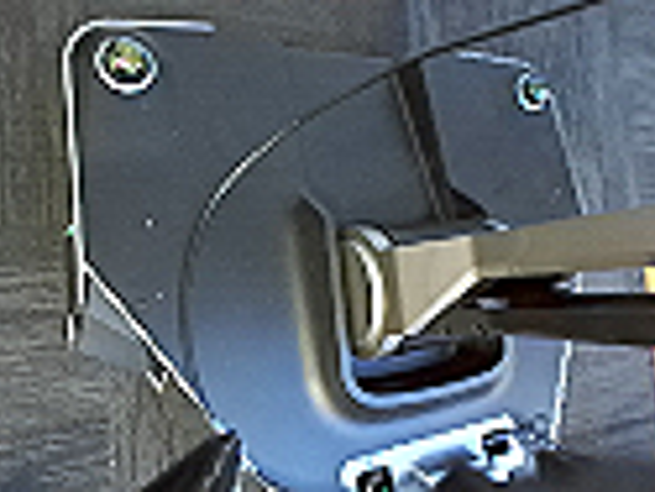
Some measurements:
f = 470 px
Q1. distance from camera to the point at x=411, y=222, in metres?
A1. 0.577 m.

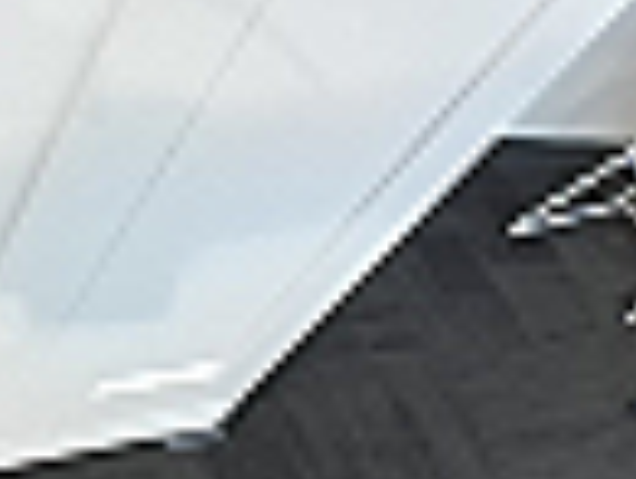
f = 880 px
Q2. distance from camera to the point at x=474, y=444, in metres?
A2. 1.592 m.

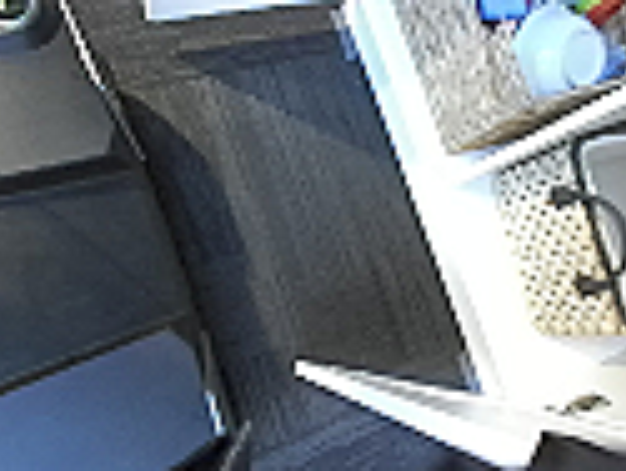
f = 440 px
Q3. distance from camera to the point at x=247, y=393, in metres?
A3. 0.697 m.

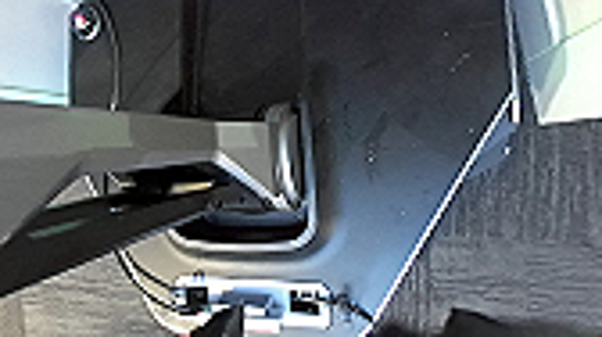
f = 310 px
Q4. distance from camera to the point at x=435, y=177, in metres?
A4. 0.354 m.

